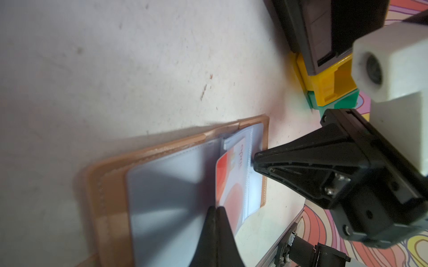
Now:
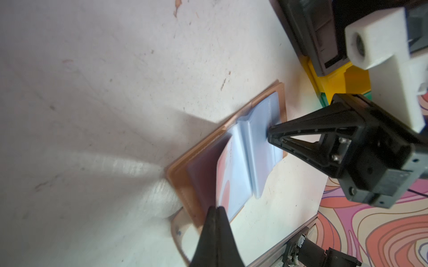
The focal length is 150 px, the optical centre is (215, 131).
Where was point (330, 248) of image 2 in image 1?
[318, 243]
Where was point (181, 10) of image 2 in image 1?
out of view
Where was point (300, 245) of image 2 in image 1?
[291, 244]
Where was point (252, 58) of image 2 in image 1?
[238, 57]
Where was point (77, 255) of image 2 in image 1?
out of view
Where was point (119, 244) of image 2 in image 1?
out of view
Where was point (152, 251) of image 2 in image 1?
out of view
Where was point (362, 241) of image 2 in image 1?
hidden
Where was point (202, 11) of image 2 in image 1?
out of view
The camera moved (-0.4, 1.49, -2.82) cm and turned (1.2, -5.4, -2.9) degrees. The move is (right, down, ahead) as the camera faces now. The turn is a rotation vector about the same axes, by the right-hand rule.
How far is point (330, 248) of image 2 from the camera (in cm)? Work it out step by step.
Match in image 1: (318, 243)
Lens distortion: small, but non-square pixels can throw off triangulation
Estimated depth ~ 38.7 cm
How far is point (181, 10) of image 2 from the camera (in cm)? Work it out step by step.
Match in image 1: out of view, so can't triangulate
Estimated depth ~ 8.7 cm
